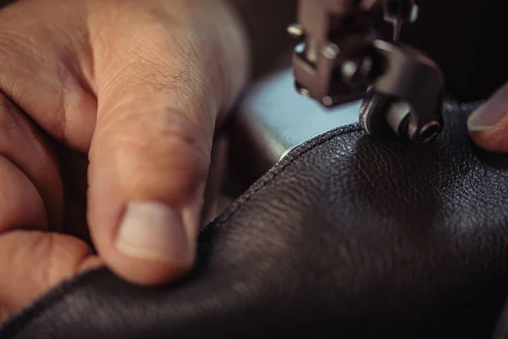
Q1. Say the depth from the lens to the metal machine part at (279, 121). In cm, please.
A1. Around 21.7 cm

